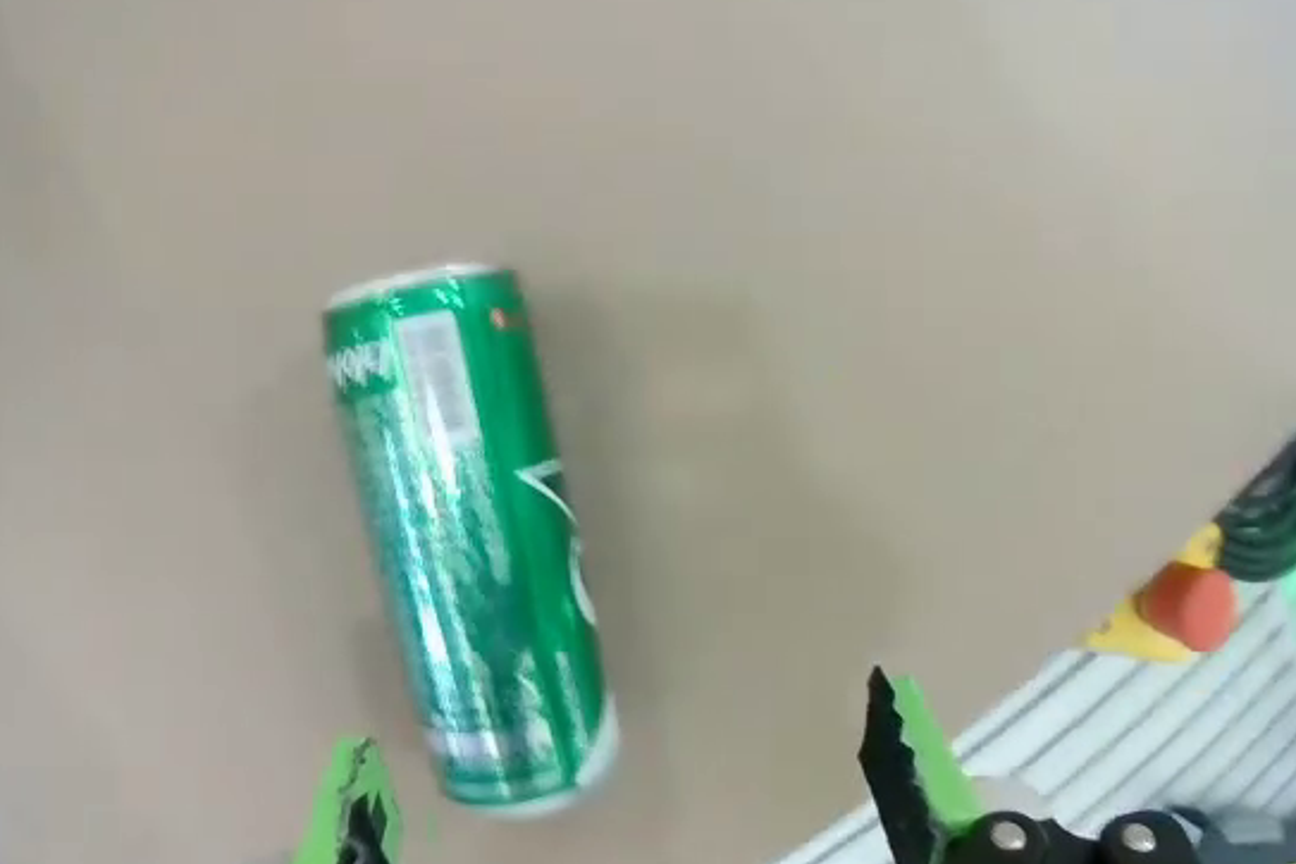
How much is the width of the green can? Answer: Roughly 48 millimetres
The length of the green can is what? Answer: Roughly 134 millimetres
